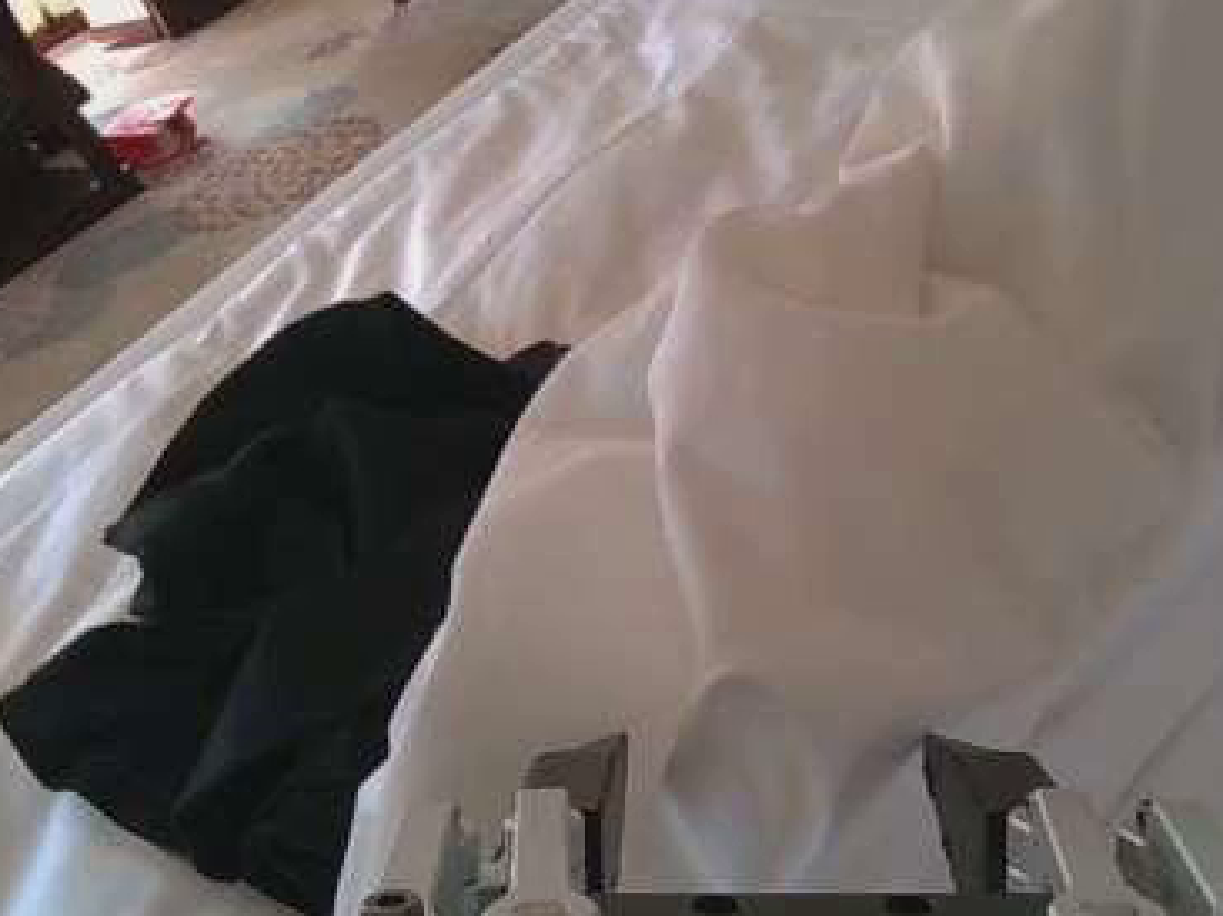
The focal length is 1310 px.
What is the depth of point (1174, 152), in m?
0.29
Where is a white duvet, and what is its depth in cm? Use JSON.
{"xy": [833, 439], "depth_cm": 23.8}
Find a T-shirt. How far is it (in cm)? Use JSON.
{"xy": [282, 573], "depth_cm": 54.9}
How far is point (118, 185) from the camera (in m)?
3.45
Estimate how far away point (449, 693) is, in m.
0.22
